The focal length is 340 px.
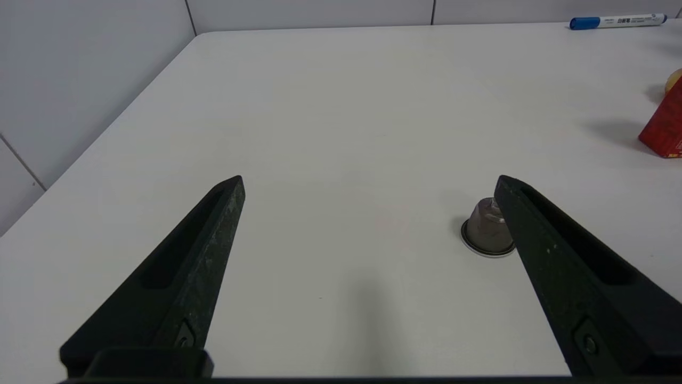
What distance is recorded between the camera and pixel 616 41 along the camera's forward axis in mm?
496

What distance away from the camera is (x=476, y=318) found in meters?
0.20

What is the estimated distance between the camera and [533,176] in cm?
28.1

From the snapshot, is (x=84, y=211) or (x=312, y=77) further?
(x=312, y=77)

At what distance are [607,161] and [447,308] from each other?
0.21 m

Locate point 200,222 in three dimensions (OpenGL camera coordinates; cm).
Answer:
(-3.8, -0.8, -9.4)

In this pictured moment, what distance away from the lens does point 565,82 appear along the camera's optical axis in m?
0.40

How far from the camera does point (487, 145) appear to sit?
0.32 metres

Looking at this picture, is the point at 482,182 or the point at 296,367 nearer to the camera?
the point at 296,367

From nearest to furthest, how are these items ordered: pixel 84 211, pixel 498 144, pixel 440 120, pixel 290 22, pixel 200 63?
1. pixel 84 211
2. pixel 498 144
3. pixel 440 120
4. pixel 200 63
5. pixel 290 22

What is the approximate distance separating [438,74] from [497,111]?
0.341 ft

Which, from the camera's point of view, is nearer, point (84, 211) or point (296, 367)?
point (296, 367)

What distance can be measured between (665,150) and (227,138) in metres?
0.39

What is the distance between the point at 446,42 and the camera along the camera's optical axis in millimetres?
515

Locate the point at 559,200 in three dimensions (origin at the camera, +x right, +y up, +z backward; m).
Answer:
(0.167, -0.005, -0.261)

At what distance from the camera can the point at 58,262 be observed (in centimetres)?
24.0

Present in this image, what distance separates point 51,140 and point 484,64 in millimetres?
496

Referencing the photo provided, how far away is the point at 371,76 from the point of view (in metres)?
0.44

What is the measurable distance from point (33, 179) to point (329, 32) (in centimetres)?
44.4

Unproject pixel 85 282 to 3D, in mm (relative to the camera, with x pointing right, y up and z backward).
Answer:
(-170, -59, -227)

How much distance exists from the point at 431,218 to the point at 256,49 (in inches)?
16.00

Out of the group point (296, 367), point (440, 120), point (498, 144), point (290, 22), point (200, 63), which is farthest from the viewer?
point (290, 22)

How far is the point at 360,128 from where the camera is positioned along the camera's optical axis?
0.35m
